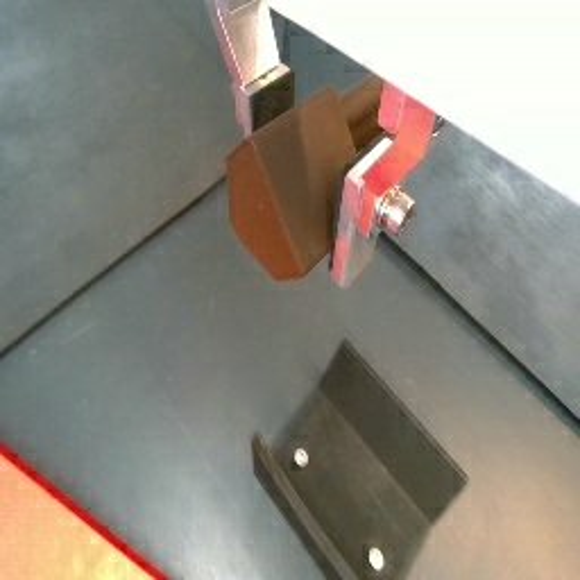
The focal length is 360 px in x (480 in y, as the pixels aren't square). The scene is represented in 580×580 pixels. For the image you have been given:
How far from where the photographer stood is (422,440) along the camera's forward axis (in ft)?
0.880

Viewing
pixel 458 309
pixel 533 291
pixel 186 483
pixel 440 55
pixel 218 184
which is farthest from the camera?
pixel 218 184

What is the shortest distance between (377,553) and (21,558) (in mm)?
230

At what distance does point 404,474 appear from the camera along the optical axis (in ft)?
0.910

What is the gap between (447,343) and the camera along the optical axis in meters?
0.342

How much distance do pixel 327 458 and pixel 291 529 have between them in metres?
0.049

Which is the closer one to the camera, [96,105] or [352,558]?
[352,558]

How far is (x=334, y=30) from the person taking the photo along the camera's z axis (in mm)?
85

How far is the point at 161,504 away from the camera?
27.3cm

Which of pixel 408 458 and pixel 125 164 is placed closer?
pixel 408 458

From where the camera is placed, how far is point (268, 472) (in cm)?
23.1

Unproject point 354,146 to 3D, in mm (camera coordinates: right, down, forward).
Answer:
(31, -47, 152)

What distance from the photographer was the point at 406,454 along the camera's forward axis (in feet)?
0.903

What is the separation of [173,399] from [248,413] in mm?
66

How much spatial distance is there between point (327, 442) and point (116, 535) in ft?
0.553

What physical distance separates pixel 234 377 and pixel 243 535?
9.7cm

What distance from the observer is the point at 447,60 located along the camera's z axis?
0.222 feet

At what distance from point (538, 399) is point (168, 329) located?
0.345 meters

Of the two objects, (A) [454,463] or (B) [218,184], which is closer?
(A) [454,463]

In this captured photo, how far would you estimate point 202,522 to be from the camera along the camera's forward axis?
0.883 feet

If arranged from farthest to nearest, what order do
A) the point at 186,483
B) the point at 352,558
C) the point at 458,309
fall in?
the point at 458,309, the point at 186,483, the point at 352,558

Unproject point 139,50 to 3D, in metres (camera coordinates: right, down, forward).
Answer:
(-0.141, -0.178, 0.345)

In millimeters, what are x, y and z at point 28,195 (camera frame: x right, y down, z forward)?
(-224, -64, 309)
